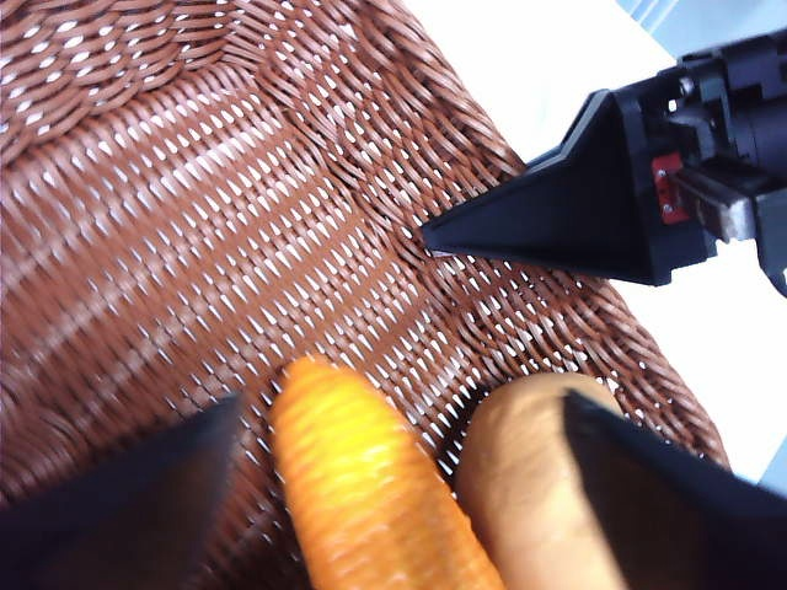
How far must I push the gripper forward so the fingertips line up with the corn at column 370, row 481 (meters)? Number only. 0.028
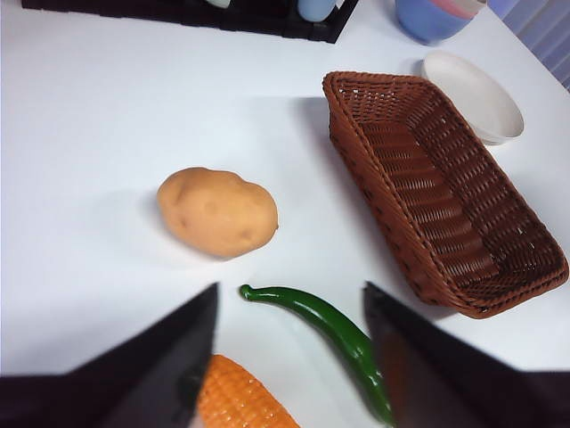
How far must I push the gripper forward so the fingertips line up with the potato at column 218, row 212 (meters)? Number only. 0.153
